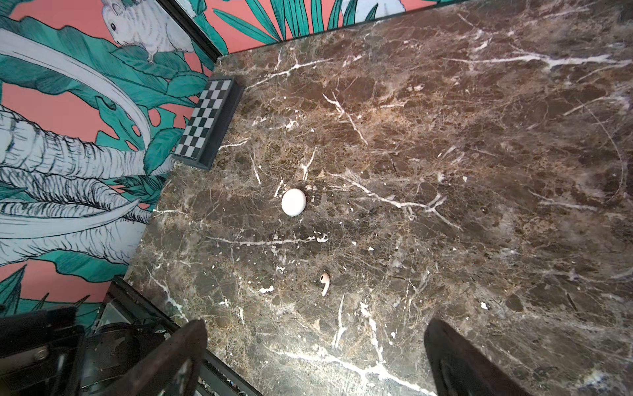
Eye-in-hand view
The actual distance between the round white puck at (293, 202) and the loose earbud at (326, 281) is close to 145 millimeters.
The scene depth at the loose earbud is 355 millimeters.
The true width of the round white puck is 48 millimeters.
